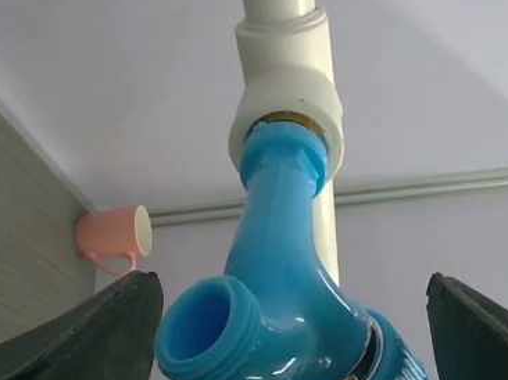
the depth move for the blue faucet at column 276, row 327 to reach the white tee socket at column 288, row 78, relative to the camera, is farther
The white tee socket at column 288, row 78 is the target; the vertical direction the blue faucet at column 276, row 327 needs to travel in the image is up.
